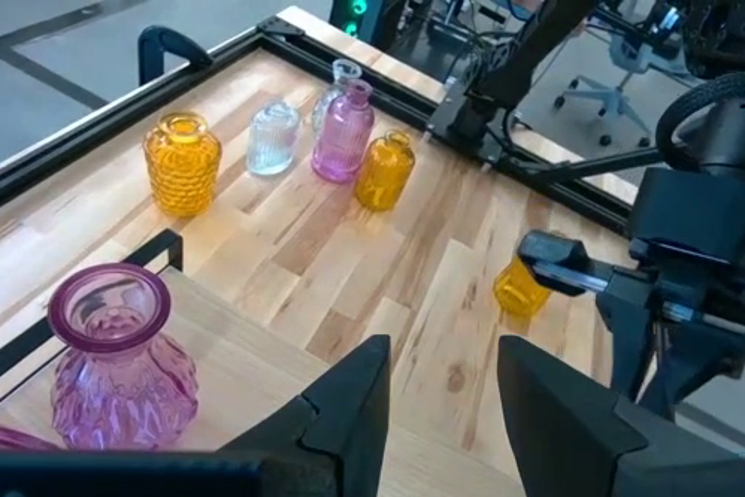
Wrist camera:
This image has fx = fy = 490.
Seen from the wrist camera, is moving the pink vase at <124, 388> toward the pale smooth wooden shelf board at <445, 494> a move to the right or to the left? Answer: Right.
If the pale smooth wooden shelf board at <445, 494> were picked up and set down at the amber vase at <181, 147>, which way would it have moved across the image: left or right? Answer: Left.
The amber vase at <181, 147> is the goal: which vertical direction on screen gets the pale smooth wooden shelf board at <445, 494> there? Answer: Up.
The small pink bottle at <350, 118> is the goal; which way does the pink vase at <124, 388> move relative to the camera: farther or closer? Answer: Farther.
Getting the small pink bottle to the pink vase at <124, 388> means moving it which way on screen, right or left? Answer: Left.
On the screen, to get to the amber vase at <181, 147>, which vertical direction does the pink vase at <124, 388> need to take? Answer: Up.
